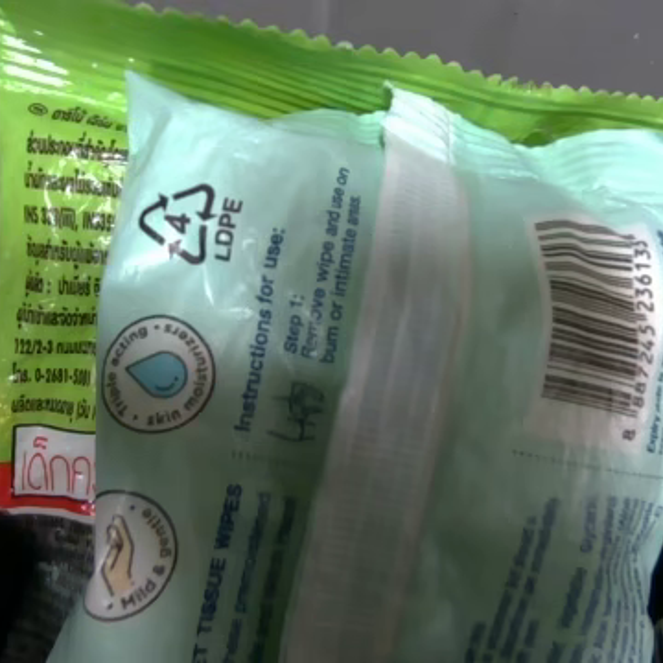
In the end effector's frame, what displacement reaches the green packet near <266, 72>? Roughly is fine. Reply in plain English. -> To land the fingertips on the green packet near <266, 72>, translate the gripper 0 inches to the left, 3 inches up and 1 inch forward.
